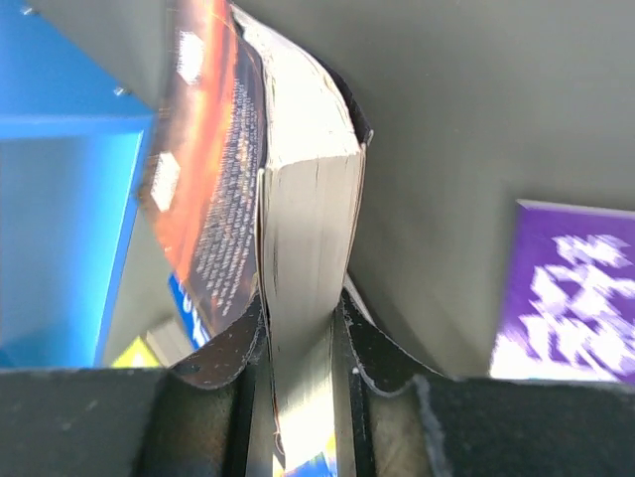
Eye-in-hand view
Which is nearer in depth, the spot at pixel x=559, y=146 or the dark book @ x=297, y=247?

the dark book @ x=297, y=247

How far does the dark book @ x=297, y=247 sit from the spot at pixel x=585, y=235?

about 11.3 cm

In terms of distance to the camera, which is greater: the spot at pixel x=581, y=111 or the spot at pixel x=300, y=223?

the spot at pixel x=581, y=111

